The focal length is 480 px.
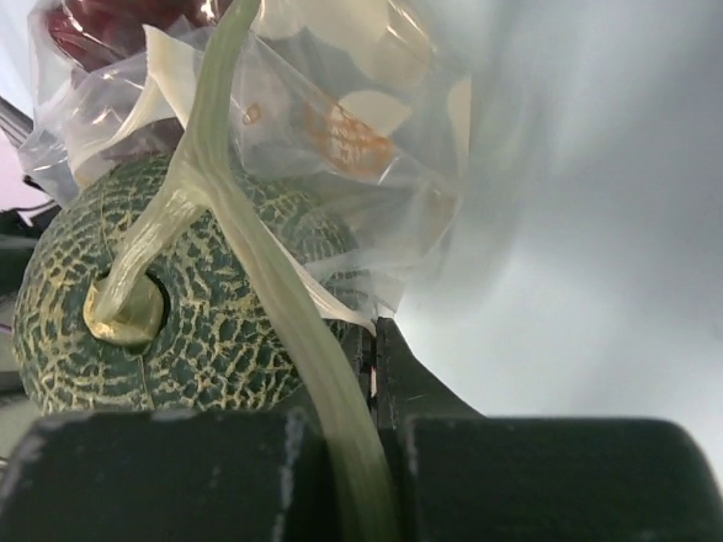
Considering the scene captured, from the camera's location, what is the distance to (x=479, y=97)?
14.5 centimetres

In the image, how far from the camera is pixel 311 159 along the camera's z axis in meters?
0.16

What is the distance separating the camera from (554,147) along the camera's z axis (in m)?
0.14

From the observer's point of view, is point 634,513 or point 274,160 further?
point 274,160

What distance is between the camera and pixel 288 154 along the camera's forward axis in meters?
0.16

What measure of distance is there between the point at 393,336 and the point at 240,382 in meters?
0.04

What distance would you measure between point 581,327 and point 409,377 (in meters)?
0.10

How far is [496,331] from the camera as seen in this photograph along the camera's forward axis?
8.08 inches

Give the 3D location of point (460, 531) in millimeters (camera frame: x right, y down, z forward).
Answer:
(6, 16, 29)

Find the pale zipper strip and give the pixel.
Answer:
(318,303)

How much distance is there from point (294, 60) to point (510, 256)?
0.341 feet

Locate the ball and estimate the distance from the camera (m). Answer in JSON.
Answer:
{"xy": [171, 307], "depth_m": 0.136}

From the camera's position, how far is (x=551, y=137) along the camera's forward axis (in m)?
0.14

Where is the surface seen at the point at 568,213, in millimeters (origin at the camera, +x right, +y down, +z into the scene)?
(64, -18, 147)

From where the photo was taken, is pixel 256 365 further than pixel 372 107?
No

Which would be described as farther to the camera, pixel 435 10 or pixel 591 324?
pixel 591 324

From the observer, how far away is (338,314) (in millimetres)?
136

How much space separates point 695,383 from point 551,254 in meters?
0.06

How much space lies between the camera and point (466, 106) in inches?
5.92
